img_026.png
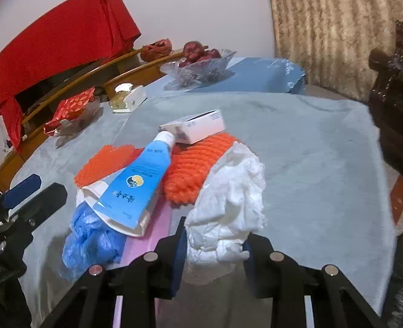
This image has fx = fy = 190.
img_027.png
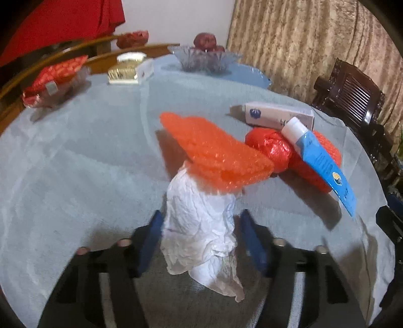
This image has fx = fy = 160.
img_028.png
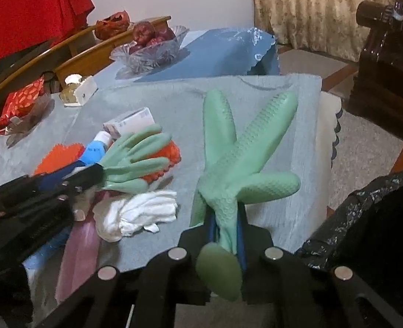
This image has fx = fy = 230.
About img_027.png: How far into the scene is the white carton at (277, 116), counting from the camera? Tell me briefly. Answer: Roughly 0.19m.
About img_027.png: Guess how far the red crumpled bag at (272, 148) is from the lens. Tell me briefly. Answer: It's roughly 0.15m from the lens.
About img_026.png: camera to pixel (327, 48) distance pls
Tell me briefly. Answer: About 1.30m.
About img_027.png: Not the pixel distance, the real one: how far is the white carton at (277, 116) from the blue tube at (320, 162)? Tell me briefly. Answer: Roughly 0.09m.
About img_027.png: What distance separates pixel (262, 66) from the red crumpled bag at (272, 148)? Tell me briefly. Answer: About 2.15m apart.
